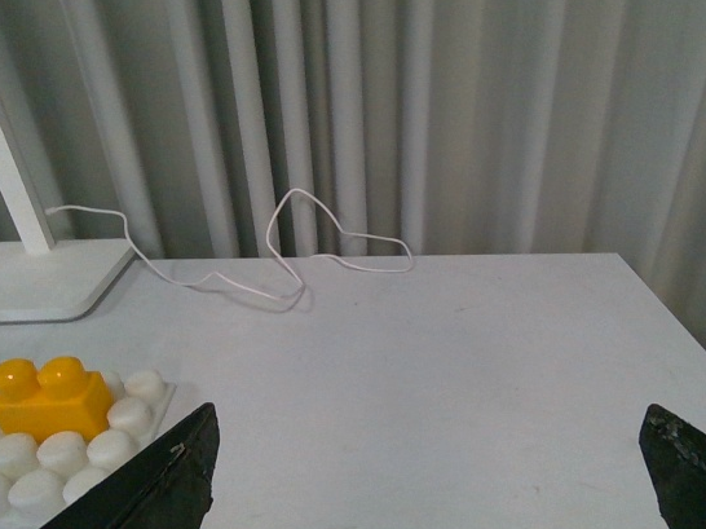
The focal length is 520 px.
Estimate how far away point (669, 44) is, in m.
0.52
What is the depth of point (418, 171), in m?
0.58
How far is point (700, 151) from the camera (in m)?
0.57
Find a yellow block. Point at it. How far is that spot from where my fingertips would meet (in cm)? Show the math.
Where the fingertips would meet: pixel (418, 416), depth ≈ 10.0 cm
Yellow block: pixel (48, 395), depth ≈ 32.3 cm
Forward = object depth − fingertip depth = 32.3 − 10.0 = 22.3 cm
Right of the fingertips ≈ -21.6 cm
Down from the fingertips ≈ 3.7 cm
Distance = √(forward² + right² + down²) = √(22.3² + (-21.6)² + 3.7²) = 31.3 cm
